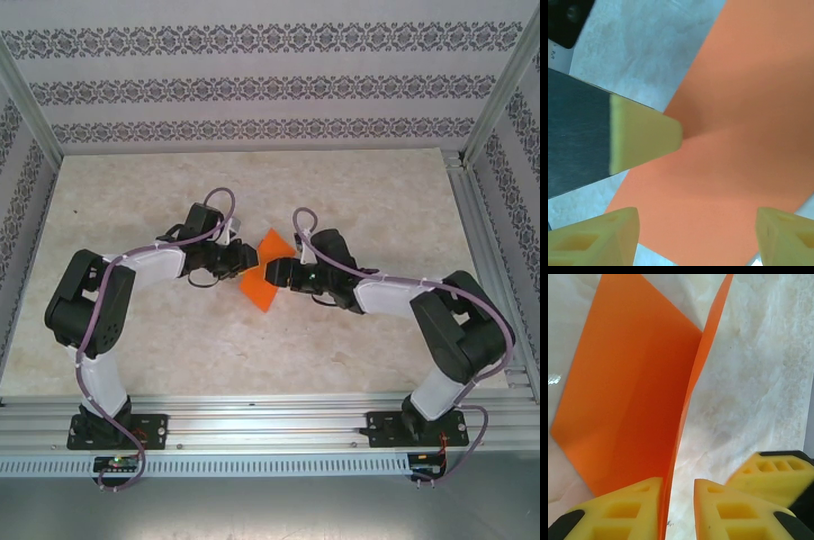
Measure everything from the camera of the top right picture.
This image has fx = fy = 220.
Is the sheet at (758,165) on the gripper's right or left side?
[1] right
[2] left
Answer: 1
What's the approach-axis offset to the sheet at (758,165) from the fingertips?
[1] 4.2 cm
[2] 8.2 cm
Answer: 1
